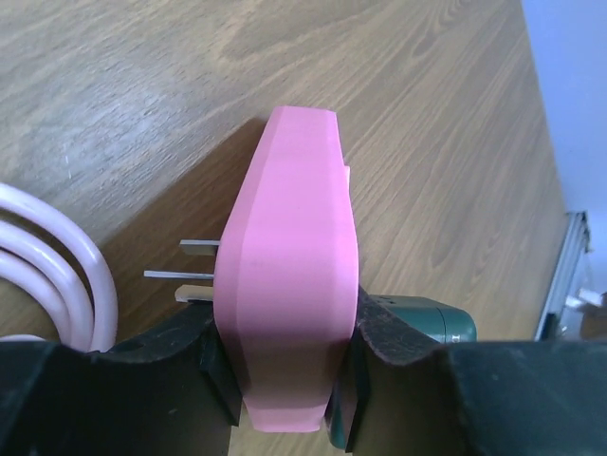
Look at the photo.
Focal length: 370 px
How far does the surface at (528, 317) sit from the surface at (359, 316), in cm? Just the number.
48.0
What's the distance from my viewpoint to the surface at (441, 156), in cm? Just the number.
31.6
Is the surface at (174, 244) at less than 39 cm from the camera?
yes
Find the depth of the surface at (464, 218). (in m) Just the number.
0.346
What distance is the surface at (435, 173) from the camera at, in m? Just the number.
0.309
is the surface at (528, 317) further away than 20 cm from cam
yes
